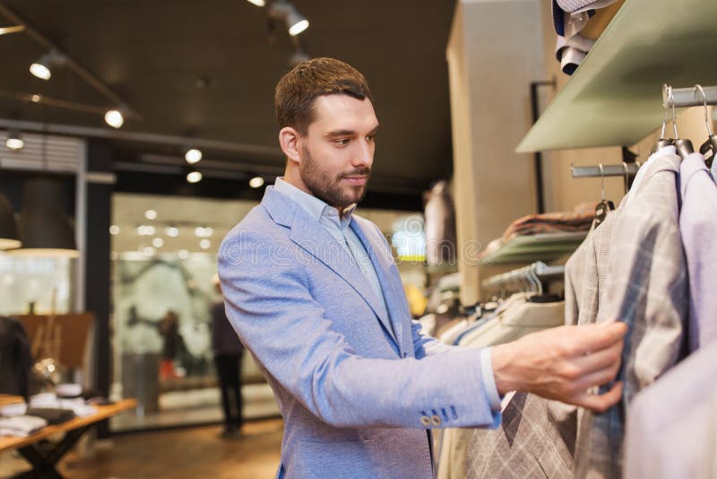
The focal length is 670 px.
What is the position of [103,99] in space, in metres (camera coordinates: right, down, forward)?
(-2.51, -1.38, 6.55)

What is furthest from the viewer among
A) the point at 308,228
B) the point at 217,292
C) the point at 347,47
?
the point at 217,292

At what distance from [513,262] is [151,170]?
22.7ft

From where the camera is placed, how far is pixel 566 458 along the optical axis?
1314 mm

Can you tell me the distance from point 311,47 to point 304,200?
4106mm

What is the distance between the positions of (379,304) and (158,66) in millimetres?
4990

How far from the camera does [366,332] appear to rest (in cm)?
137

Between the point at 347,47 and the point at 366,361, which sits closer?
the point at 366,361

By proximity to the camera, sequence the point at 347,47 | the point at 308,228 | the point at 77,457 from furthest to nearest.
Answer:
the point at 77,457
the point at 347,47
the point at 308,228

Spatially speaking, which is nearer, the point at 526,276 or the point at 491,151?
the point at 526,276

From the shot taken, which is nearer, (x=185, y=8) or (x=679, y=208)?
(x=679, y=208)

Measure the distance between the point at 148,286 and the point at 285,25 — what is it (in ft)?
17.9

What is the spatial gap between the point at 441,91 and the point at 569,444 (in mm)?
5736

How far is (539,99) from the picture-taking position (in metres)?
3.76

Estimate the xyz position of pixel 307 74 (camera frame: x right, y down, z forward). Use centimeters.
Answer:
(-11, -37, 149)

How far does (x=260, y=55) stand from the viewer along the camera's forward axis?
18.0 feet

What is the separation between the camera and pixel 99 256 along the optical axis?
26.2ft

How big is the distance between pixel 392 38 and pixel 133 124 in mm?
3684

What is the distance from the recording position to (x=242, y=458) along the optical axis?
6770mm

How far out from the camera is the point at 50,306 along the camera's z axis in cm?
786

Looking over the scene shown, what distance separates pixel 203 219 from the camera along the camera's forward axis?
9766mm

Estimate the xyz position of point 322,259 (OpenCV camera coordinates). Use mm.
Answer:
(-76, 42, 1388)

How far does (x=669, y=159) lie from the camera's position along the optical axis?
1049 millimetres
